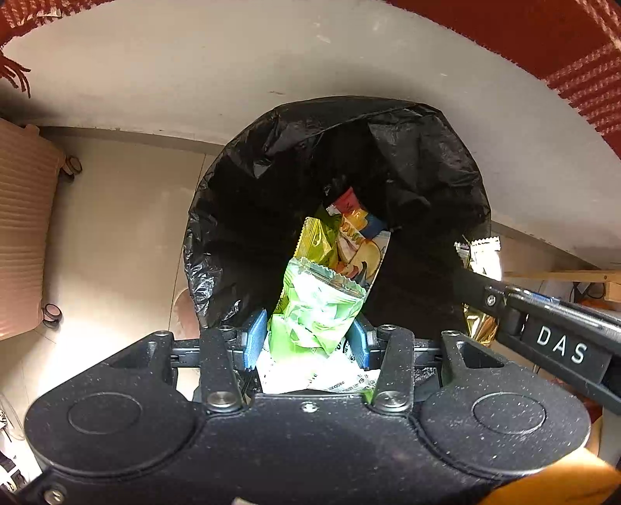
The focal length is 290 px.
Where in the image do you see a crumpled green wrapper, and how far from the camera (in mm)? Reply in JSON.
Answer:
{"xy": [318, 310], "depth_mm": 119}

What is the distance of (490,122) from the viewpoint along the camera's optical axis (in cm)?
25.4

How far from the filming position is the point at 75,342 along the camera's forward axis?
566 mm

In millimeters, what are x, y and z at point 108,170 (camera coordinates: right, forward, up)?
(-488, 566, 182)

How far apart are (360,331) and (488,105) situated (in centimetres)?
26.3

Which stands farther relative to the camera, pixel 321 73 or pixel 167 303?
pixel 167 303

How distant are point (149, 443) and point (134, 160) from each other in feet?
2.277

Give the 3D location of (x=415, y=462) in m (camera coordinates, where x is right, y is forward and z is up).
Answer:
(0.020, 0.039, -0.040)

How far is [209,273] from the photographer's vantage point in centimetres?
22.8

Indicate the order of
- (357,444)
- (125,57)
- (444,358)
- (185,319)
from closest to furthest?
(357,444)
(444,358)
(125,57)
(185,319)

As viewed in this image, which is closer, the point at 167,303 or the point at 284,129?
the point at 284,129

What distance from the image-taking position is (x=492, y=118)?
0.243 m

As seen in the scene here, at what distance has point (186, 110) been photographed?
39.8cm

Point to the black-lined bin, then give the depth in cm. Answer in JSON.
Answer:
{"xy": [338, 162], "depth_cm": 34.3}

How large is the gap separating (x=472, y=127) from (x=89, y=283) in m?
0.825

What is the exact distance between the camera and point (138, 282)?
58.1cm

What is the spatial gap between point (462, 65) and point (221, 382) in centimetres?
27.2

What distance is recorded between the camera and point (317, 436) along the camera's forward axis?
1.91 inches

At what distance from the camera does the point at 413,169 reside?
271 mm
